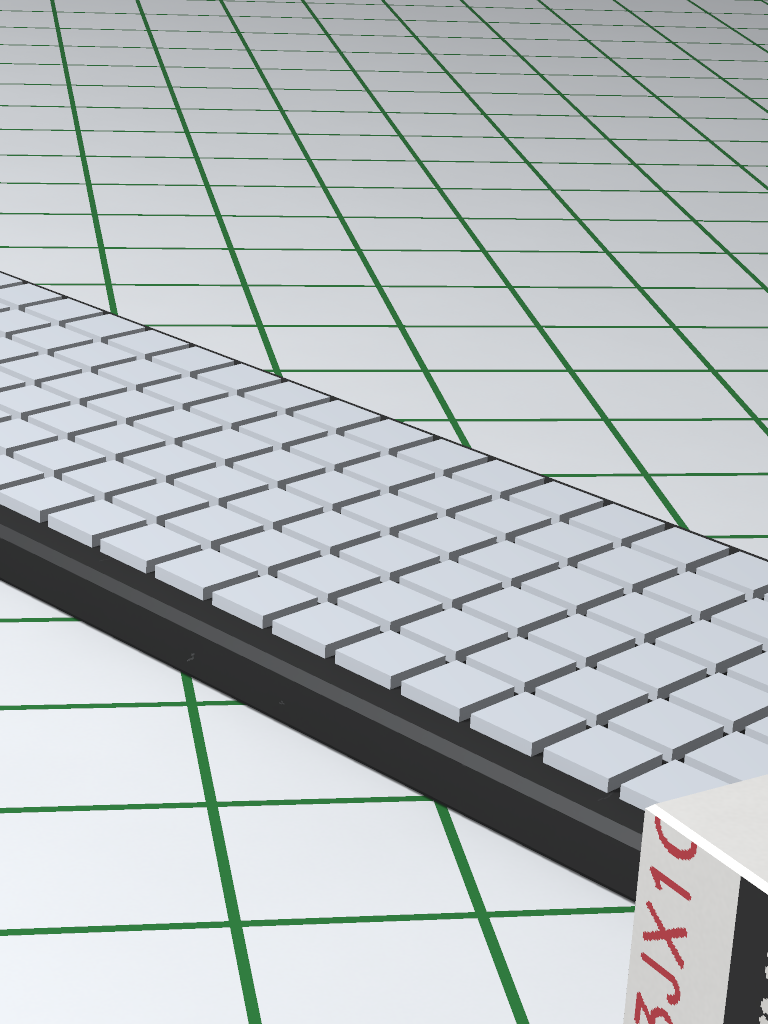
| camera-to-pixel (132, 898) distance | 0.443 m |
| camera-to-pixel (605, 724) distance | 0.488 m |
| camera-to-pixel (419, 689) distance | 0.491 m |
| camera-to-pixel (149, 481) distance | 0.592 m |
| camera-to-pixel (643, 789) distance | 0.456 m |
| camera-to-pixel (48, 515) distance | 0.568 m |
| viewer distance to pixel (289, 657) | 0.509 m |
| real distance pixel (149, 481) to pixel (605, 724) | 0.152 m |
